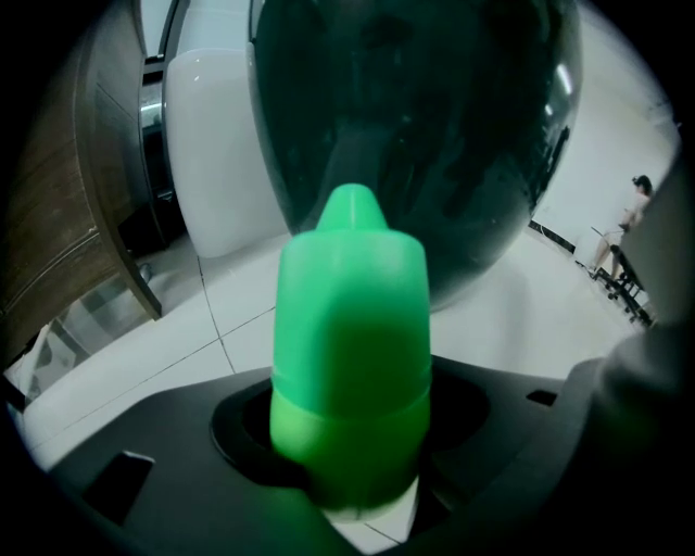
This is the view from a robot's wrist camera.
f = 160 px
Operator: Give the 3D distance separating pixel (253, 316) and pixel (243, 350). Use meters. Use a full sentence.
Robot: The real-world distance between pixel (253, 316) and pixel (243, 350) is approximately 0.067 m.
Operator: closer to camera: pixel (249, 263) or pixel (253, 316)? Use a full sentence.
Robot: Between pixel (249, 263) and pixel (253, 316), the one closer to the camera is pixel (253, 316).
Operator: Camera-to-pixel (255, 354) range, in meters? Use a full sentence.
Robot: The camera sees pixel (255, 354) at a depth of 0.212 m.
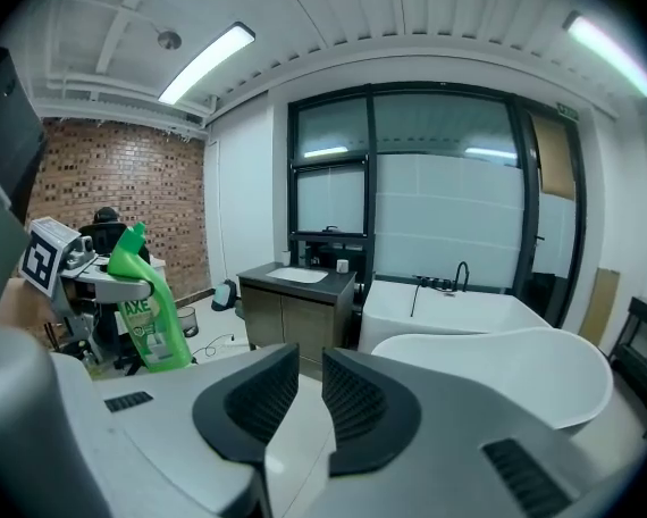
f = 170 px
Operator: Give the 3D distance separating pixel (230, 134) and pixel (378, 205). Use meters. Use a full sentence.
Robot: The real-world distance between pixel (230, 134) and pixel (378, 205) is approximately 1.993 m.
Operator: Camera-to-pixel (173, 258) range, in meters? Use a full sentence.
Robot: The camera sees pixel (173, 258) at a depth of 1.845 m.
